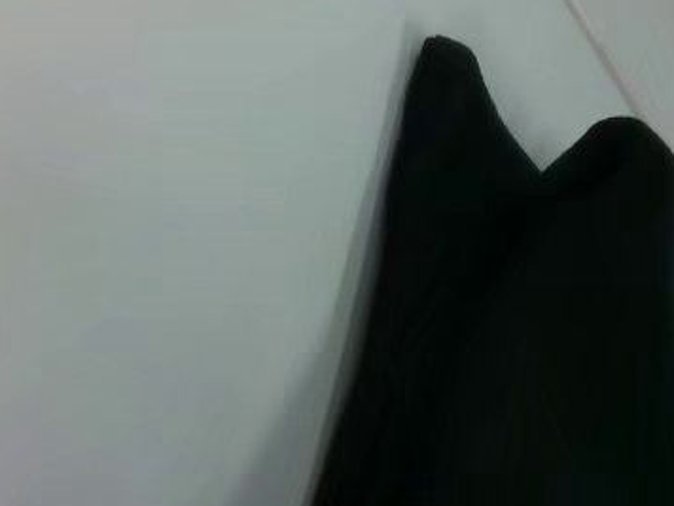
Q1. Estimate how far from the lens the spot at (x=124, y=169) is. In mm, please.
A1. 186

Q2. Find the distance between the spot at (x=25, y=122) and the camera. In mm, please.
A2. 171

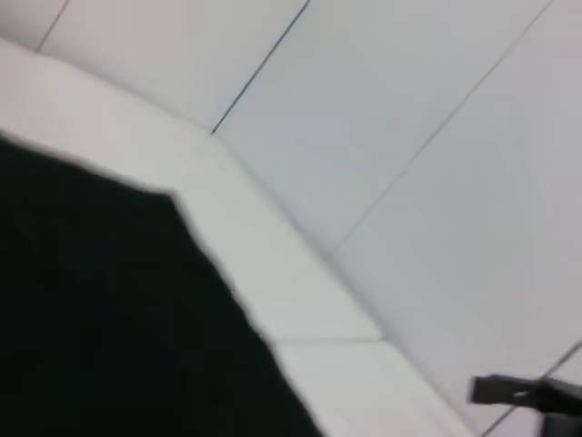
Q3. Estimate how far from the lens the spot at (x=348, y=205) is. In mm, please.
A3. 946

Q4. Find the distance between the spot at (x=553, y=178) and the camera. In mm, please.
A4. 787

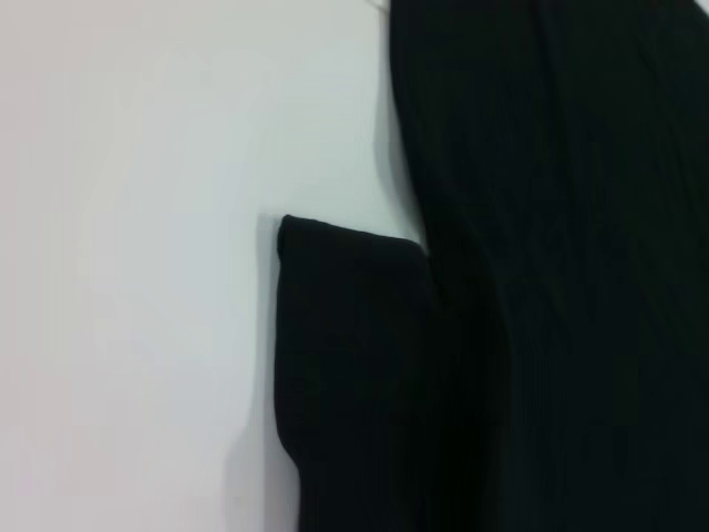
Q5. Estimate how far from the lens the spot at (x=277, y=295) is. In mm, please.
A5. 243

Q6. Find the distance between the spot at (x=268, y=163) and the camera. In mm, please.
A6. 268

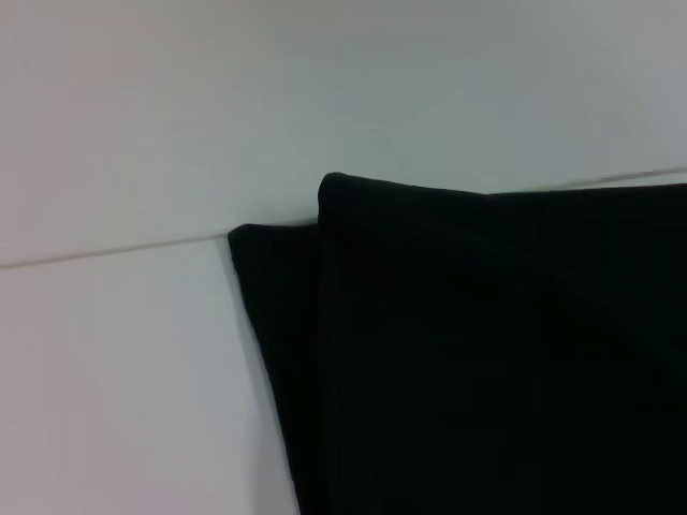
Q7. Estimate how far from the lens the spot at (x=398, y=408) is. In mm, please.
A7. 250

Q8. Find the distance between the spot at (x=294, y=310) and the camera. In mm, please.
A8. 277

